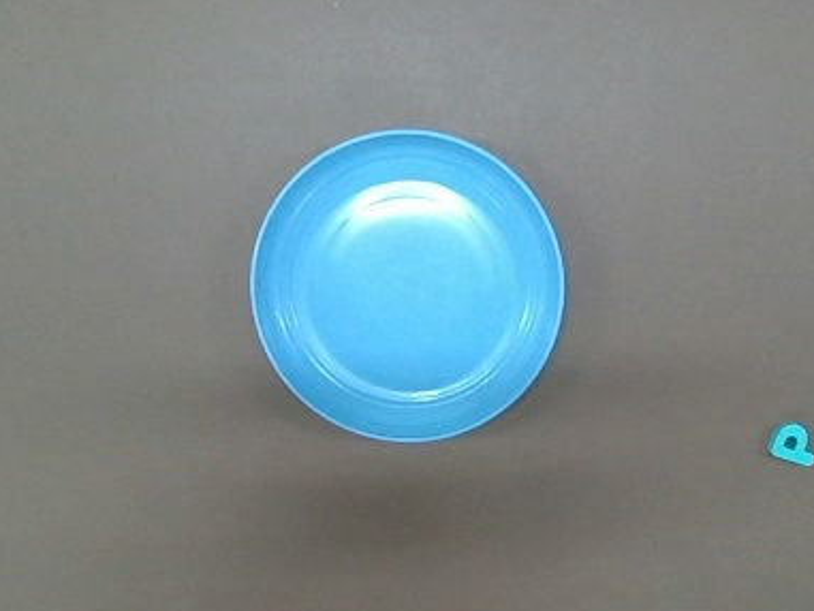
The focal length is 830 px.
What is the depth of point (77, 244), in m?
0.542
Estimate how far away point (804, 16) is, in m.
0.523
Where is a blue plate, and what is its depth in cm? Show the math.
Position in the image: (407, 259)
Endpoints: (251, 286), (562, 286)
Size in pixels = 562 - 251 = 311 px
Actual size ≈ 19.7 cm
Distance = focal length · actual size / size in pixels = 830 · 19.7 / 311 = 52.6 cm
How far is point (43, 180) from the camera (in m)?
0.535
